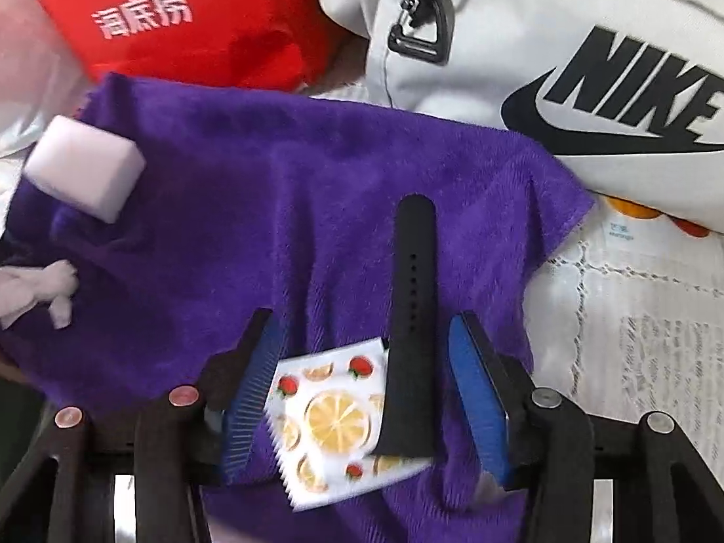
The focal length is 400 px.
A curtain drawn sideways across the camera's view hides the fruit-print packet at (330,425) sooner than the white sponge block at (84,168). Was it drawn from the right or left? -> right
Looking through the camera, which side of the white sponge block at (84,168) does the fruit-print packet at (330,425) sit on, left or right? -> right
